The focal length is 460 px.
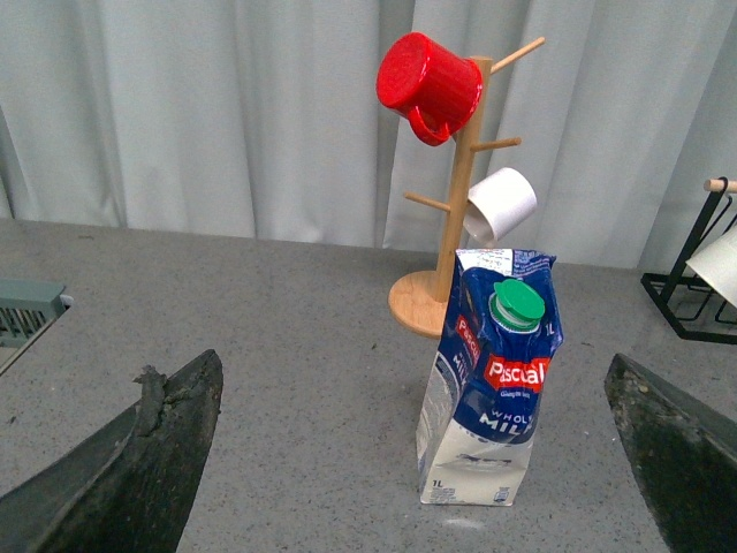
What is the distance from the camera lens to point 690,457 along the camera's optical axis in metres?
0.077

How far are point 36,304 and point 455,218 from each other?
0.517 meters

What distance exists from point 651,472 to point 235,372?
44.2cm

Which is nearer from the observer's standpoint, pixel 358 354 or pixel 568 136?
pixel 358 354

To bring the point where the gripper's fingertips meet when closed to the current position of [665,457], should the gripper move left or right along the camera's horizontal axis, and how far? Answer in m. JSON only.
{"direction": "right", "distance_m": 0.043}

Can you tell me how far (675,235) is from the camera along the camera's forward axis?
2.277ft

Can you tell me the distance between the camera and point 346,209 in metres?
0.682

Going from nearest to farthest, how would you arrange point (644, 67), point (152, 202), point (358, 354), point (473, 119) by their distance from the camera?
point (473, 119)
point (358, 354)
point (644, 67)
point (152, 202)

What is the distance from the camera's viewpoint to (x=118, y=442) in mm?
69

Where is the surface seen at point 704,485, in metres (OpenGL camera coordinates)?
(0.055, -0.033, -0.074)

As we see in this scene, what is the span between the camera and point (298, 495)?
0.371 m

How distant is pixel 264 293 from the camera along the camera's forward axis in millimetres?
600

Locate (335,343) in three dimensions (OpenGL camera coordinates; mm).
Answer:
(-37, -68, -527)

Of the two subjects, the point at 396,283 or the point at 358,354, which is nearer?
the point at 358,354

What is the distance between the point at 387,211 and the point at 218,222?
0.261m

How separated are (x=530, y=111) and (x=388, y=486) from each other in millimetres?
471

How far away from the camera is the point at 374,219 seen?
692mm

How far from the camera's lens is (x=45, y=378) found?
0.459 meters

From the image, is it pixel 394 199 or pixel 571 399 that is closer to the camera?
pixel 571 399

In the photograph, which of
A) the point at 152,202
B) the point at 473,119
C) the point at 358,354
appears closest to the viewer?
the point at 473,119

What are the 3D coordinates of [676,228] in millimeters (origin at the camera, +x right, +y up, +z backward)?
(465, 84, -687)

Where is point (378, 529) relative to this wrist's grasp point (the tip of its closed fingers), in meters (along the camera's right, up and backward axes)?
(-0.003, -0.170, -0.251)

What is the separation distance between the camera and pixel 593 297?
25.01 inches

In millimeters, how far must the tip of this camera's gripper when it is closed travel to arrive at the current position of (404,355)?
421

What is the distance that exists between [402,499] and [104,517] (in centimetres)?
34.9

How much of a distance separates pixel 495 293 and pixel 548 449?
223 mm

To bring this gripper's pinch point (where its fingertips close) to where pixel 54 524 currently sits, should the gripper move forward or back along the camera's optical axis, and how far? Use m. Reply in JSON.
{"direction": "back", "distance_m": 0.046}
